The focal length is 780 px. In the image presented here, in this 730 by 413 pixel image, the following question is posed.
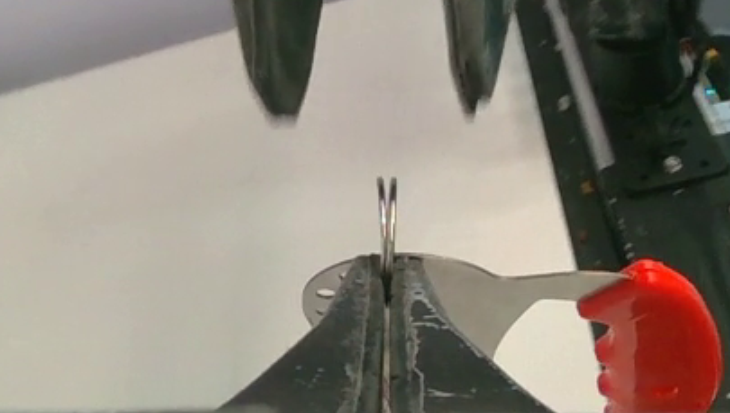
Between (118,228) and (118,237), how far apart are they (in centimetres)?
1.0

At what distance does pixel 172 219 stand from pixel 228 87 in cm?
16.5

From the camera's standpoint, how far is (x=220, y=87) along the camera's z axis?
769 millimetres

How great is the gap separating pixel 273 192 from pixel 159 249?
10.5 cm

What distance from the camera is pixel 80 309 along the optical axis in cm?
63.2

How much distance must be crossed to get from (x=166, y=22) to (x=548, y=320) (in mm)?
600

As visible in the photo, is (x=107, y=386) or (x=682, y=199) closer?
(x=682, y=199)

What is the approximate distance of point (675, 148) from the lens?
20.91 inches

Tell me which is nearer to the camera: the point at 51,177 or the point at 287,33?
the point at 287,33

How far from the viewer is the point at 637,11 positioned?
0.480 metres

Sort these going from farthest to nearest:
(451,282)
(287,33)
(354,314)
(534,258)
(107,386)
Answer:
(107,386) → (534,258) → (451,282) → (287,33) → (354,314)

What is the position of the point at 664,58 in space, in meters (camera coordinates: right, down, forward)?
(0.208, -0.103, 0.527)

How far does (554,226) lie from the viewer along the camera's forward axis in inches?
21.25

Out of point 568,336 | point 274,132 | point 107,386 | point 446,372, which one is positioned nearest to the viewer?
point 446,372

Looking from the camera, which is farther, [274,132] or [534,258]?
[274,132]

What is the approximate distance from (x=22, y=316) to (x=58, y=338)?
2.02 inches

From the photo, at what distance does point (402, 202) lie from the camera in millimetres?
597

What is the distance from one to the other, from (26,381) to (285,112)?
1.787 ft

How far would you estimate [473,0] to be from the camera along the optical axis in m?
0.121

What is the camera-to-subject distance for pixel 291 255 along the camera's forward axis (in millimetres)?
599

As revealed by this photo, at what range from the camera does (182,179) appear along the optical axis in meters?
0.695

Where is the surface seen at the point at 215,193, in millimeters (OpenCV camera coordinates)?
(-128, -11, 670)

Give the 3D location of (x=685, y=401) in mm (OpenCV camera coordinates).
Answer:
(73, 44, 175)
